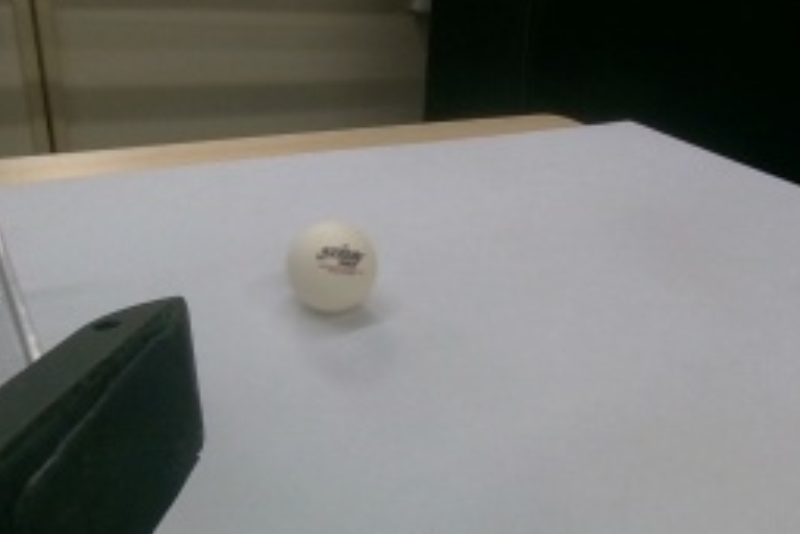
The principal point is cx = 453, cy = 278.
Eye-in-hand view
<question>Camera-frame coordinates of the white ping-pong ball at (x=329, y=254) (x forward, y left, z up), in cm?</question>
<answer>28.2, 5.2, 1.0</answer>
